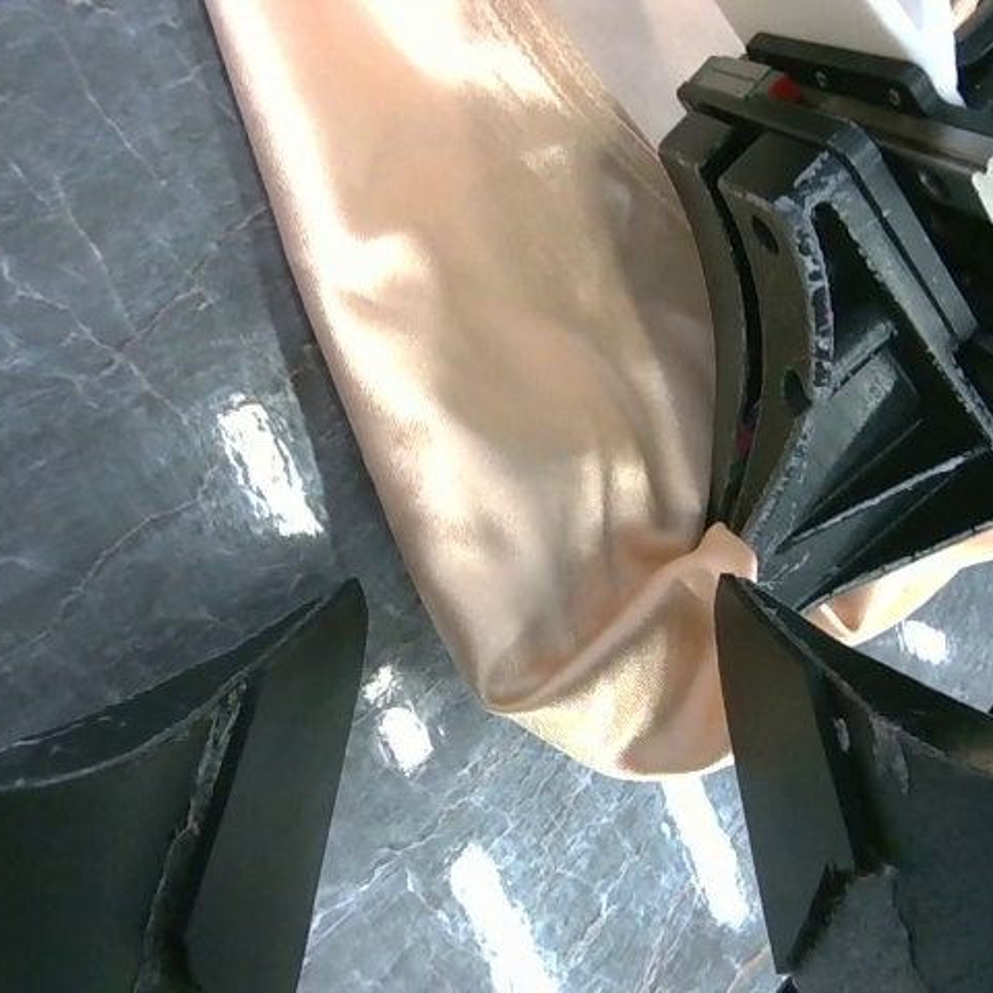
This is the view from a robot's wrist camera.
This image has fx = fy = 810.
State whether the cloth at column 487, row 238 appears left or right of the gripper.
A. right
B. left
B
Estimate the camera's range to the cloth at column 487, row 238.
A. 3 inches
B. 7 inches
B
